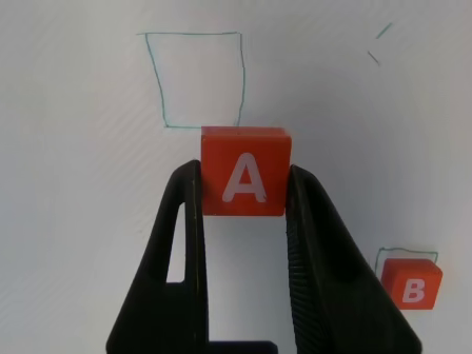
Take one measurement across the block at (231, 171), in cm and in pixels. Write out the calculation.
Real span ≈ 3.0 cm
Edge pixels: (201, 171), (288, 171)
Apparent span = 288 − 201 = 87 px
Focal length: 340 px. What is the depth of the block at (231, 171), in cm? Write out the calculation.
Distance from the camera = focal length × real span ÷ apparent span = 340 × 3.0 ÷ 87 = 11.7 cm
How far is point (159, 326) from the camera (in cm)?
7.2
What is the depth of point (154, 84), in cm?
18.1
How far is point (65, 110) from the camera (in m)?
0.18
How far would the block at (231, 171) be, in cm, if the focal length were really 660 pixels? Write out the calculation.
Distance from the camera = focal length × real span ÷ apparent span = 660 × 3.0 ÷ 87 = 22.8 cm
